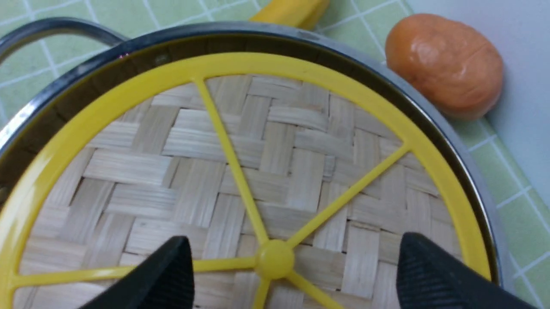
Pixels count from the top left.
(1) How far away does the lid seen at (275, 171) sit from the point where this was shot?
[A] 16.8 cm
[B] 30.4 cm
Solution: [A]
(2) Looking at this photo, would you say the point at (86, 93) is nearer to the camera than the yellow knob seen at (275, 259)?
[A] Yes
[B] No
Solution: [B]
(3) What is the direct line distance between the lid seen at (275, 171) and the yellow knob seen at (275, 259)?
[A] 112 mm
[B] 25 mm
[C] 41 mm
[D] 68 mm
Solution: [C]
